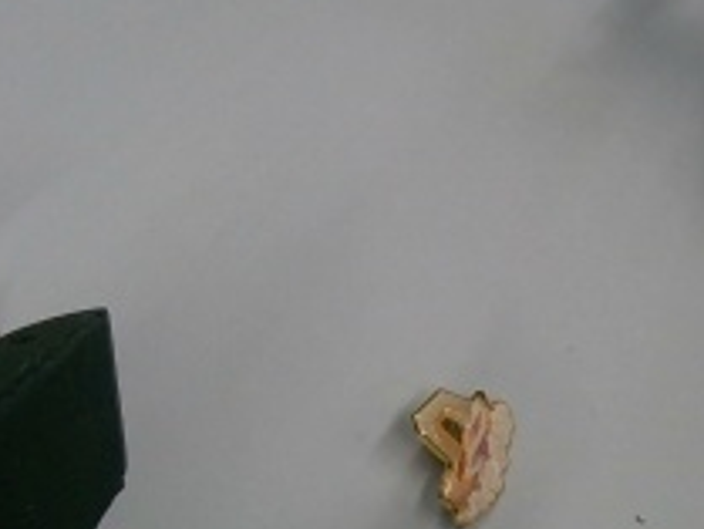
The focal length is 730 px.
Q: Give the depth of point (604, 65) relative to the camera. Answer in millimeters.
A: Roughly 323 mm
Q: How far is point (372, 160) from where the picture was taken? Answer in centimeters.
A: Roughly 27.0 cm
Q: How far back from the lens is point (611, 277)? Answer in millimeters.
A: Roughly 245 mm
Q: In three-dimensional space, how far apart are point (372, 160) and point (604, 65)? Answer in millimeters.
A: Roughly 129 mm
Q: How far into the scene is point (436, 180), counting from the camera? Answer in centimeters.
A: Roughly 26.6 cm
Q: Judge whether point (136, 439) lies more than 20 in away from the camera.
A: No
